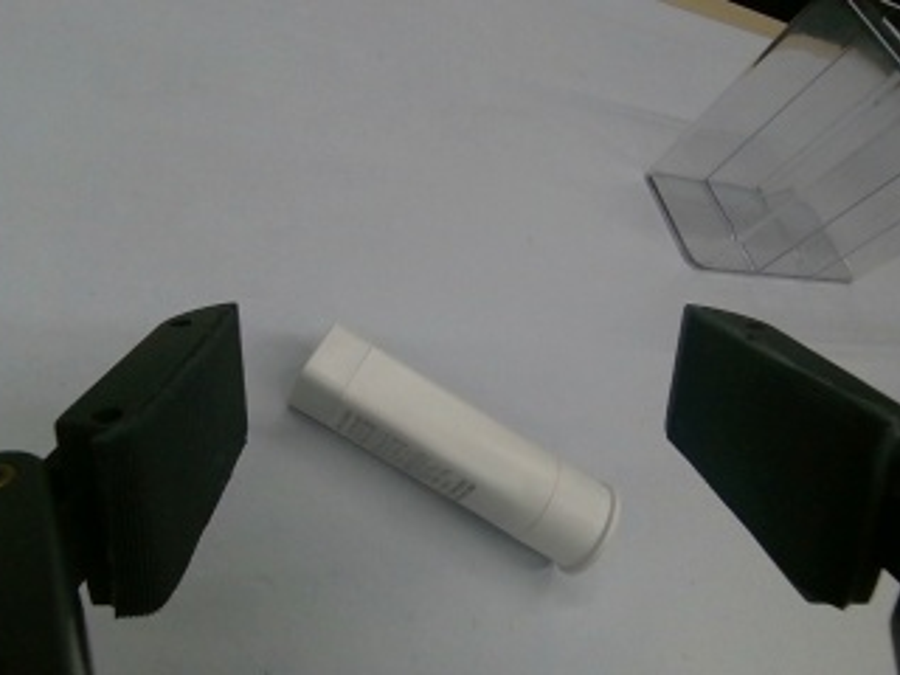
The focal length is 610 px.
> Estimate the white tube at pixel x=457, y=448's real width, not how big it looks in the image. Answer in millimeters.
about 24 mm
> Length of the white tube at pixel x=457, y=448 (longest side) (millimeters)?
about 88 mm
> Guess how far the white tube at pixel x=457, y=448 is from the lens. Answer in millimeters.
about 156 mm
